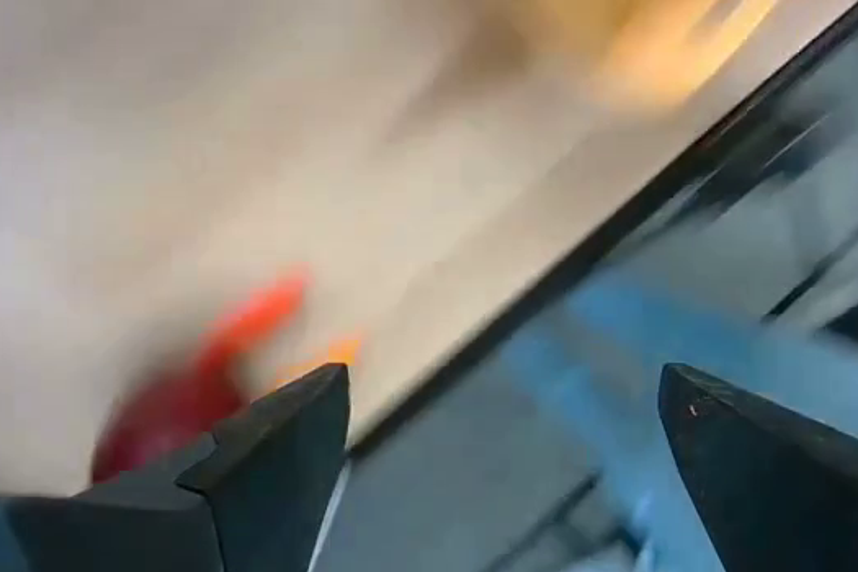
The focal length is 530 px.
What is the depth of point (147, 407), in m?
0.241
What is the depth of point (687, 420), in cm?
9.5
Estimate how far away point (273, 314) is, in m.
0.256
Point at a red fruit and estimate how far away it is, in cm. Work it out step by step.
Position in the image: (157, 433)
Edges: (94, 479), (303, 301)
Span in pixels = √((303 - 94)² + (479 - 301)²) = 275 px
Real span ≈ 12.5 cm
Depth = focal length × real span / span in pixels = 530 × 12.5 / 275 = 24.1 cm
